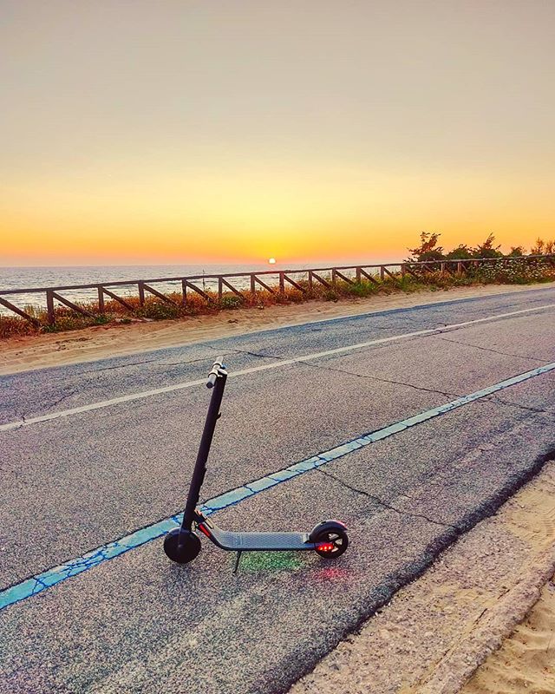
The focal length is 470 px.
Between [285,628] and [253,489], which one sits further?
[253,489]

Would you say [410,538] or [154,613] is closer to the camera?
[154,613]

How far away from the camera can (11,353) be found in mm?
9594

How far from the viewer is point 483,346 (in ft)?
27.2

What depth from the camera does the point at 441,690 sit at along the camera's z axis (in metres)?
1.93

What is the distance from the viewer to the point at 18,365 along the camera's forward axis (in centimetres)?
834

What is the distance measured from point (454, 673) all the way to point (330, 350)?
6439mm

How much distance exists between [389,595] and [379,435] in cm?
211

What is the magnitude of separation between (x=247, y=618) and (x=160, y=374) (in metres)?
4.97

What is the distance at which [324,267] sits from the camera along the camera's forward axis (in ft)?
67.4

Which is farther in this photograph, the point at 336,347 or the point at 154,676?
the point at 336,347

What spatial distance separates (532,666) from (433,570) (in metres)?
0.69

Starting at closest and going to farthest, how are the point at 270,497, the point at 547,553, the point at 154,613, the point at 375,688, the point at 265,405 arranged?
the point at 375,688 → the point at 154,613 → the point at 547,553 → the point at 270,497 → the point at 265,405

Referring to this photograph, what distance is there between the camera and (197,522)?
8.93 ft

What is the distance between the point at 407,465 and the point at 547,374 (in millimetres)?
3704

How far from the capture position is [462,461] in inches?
157

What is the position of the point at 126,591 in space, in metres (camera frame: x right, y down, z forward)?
(-0.80, 1.30, 2.52)

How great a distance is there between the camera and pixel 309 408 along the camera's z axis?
17.5ft

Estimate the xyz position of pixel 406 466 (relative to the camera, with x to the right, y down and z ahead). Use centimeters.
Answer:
(106, 98, 390)

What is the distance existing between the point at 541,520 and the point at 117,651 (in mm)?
2690

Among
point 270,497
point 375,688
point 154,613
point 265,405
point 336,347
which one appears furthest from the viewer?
point 336,347

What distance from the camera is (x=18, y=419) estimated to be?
5117 mm

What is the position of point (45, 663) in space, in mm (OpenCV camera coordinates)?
(-1025, 1397, 2094)
